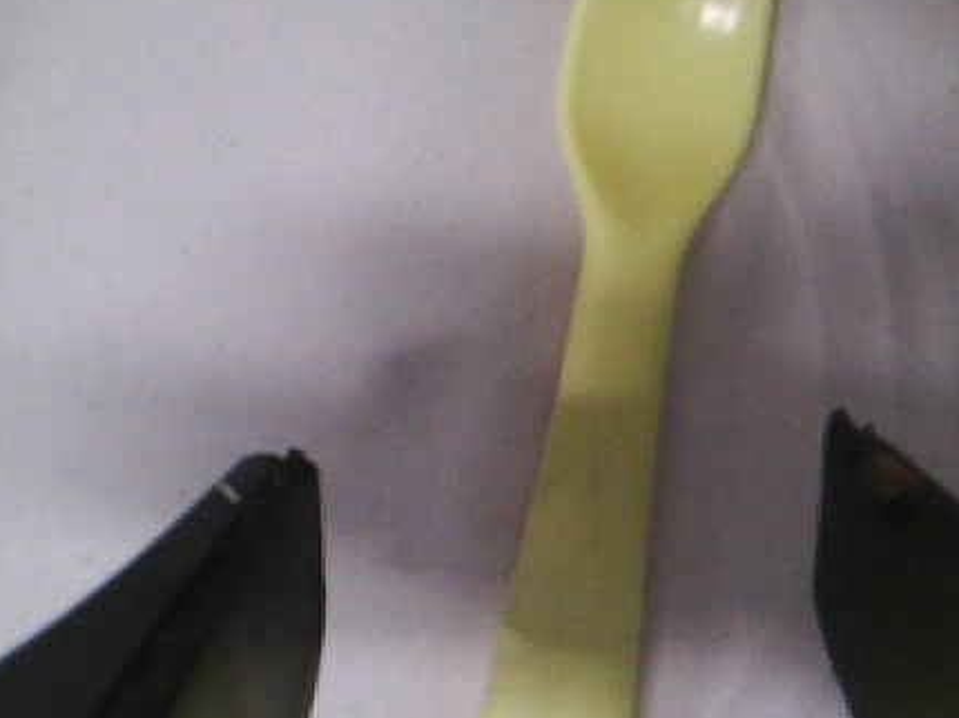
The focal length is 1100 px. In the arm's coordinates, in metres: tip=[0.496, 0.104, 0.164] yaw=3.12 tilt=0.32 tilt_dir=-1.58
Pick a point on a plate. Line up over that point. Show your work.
Plate: at (217, 192)
Where the gripper would land: (570, 468)
Error right in the picture ~ -0.045 m
Error up in the picture ~ 0.037 m
Picture right, in the arm's axes = (cos(yaw), sin(yaw)) = (cos(3.12), sin(3.12)) = (-1.000, 0.022)
Picture up, in the arm's axes = (-sin(yaw), cos(yaw)) = (-0.022, -1.000)
Move = error right * picture right + error up * picture up = -0.045 * (-1.000, 0.022) + 0.037 * (-0.022, -1.000) = (0.044, -0.038) m
Target = tip + move = (0.496, 0.104) + (0.044, -0.038) = (0.540, 0.066) m
Distance to move = sqrt(0.044**2 + (-0.038)**2) = 0.058 m
Lined up to begin with (within 0.02 m)? 0.058 >= 0.02, so no
